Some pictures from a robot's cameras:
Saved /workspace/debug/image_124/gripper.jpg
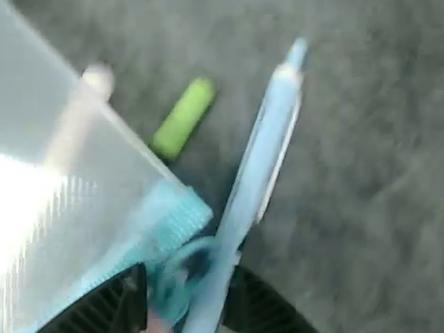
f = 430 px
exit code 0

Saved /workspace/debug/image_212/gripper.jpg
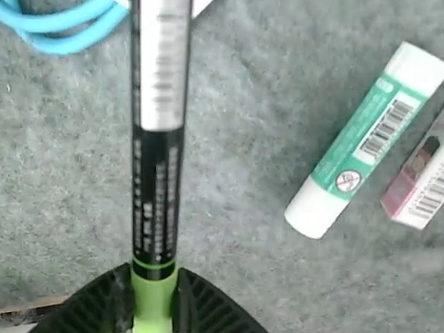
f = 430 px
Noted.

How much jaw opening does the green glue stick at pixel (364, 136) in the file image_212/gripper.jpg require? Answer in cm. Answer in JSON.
{"estimate_cm": 1.9}
